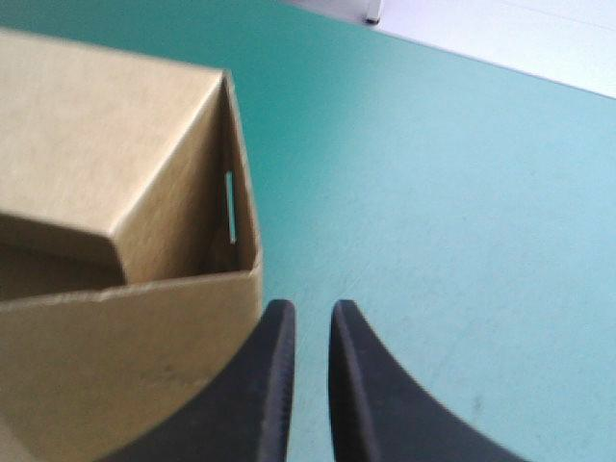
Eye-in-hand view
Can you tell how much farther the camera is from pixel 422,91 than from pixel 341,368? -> 15.8 inches
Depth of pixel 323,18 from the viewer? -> 22.3 inches
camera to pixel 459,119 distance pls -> 18.7 inches
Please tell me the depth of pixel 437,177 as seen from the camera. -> 16.9 inches
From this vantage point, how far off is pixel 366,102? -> 19.1 inches
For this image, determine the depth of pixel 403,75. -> 20.1 inches
